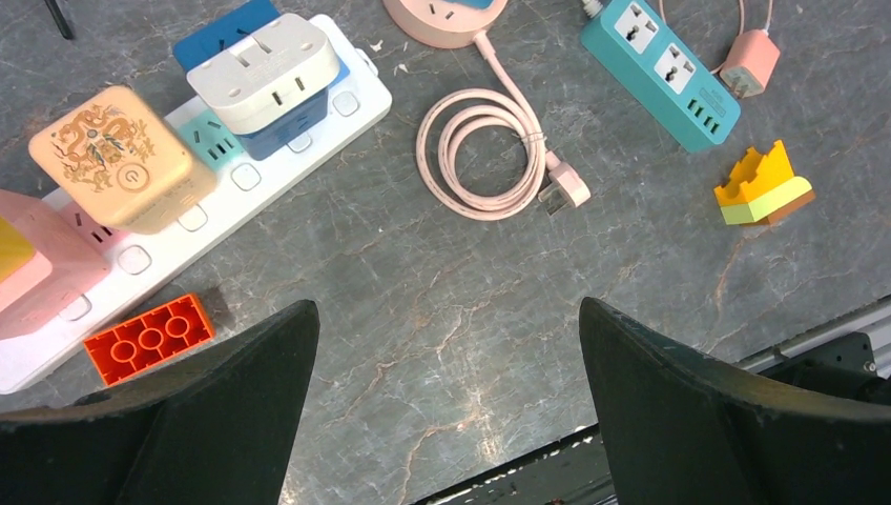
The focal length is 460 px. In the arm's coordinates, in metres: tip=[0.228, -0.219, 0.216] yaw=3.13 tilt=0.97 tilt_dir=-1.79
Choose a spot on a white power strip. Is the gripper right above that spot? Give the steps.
White power strip: at (149, 258)
Spot straight below the gripper: (374, 293)
Offset right in the image ~ -0.142 m
Offset up in the image ~ 0.024 m
Image right, in the arm's axes = (cos(yaw), sin(yaw)) = (cos(3.13), sin(3.13)) = (-1.000, 0.012)
Image up, in the arm's axes = (-sin(yaw), cos(yaw)) = (-0.012, -1.000)
Move = offset right * image right + offset up * image up = -0.142 * (-1.000, 0.012) + 0.024 * (-0.012, -1.000) = (0.142, -0.026) m
Target = tip + move = (0.228, -0.219) + (0.142, -0.026) = (0.370, -0.245) m
Length of the move = sqrt(0.142**2 + (-0.026)**2) = 0.144 m
Lined up (within 0.02 m)? 0.144 >= 0.02, so no
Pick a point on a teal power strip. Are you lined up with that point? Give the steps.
Teal power strip: at (647, 58)
Spot straight below the gripper: (374, 293)
Offset right in the image ~ 0.226 m
Offset up in the image ~ 0.195 m
Image right, in the arm's axes = (cos(yaw), sin(yaw)) = (cos(3.13), sin(3.13)) = (-1.000, 0.012)
Image up, in the arm's axes = (-sin(yaw), cos(yaw)) = (-0.012, -1.000)
Move = offset right * image right + offset up * image up = 0.226 * (-1.000, 0.012) + 0.195 * (-0.012, -1.000) = (-0.228, -0.192) m
Target = tip + move = (0.228, -0.219) + (-0.228, -0.192) = (0.000, -0.411) m
Length of the move = sqrt((-0.228)**2 + (-0.192)**2) = 0.298 m
Lined up (within 0.02 m)? 0.298 >= 0.02, so no
